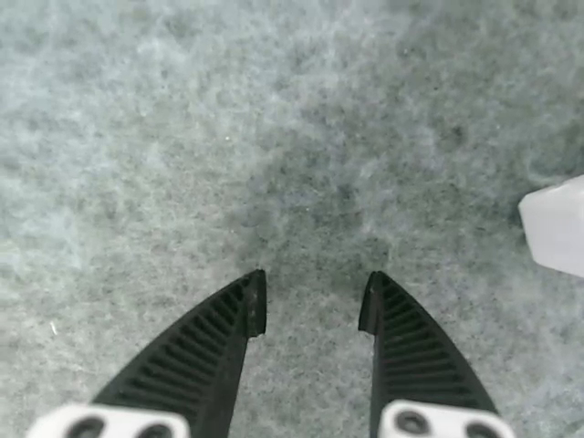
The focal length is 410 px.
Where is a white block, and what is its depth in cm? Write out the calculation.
Pixel: (552, 212)
Endpoints: (551, 187), (551, 267)
Size in pixels = 267 − 187 = 80 px
Actual size ≈ 2.2 cm
Distance from the camera = focal length × actual size ÷ size in pixels = 410 × 2.2 ÷ 80 = 11.3 cm
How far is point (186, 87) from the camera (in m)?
0.11
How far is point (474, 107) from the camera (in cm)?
11.4
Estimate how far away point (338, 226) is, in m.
0.12
